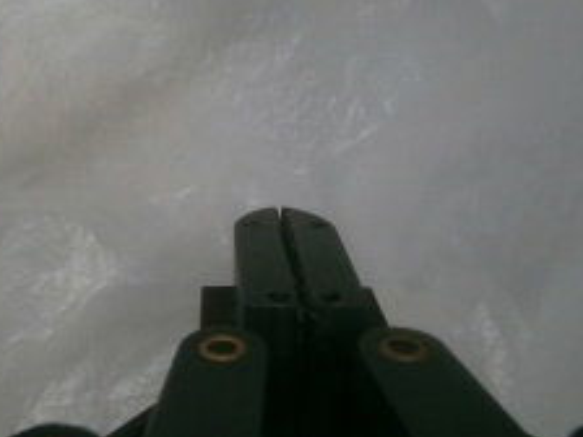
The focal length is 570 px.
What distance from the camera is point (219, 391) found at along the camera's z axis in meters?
0.066

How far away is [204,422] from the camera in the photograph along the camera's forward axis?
2.36 inches

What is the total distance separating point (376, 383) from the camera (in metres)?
0.069

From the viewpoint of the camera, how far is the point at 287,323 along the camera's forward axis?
0.268ft

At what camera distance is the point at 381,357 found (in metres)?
0.073

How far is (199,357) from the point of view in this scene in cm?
7.2

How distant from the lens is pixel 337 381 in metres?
0.082

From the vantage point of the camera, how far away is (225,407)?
63 mm

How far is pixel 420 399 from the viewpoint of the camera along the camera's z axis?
0.066 meters
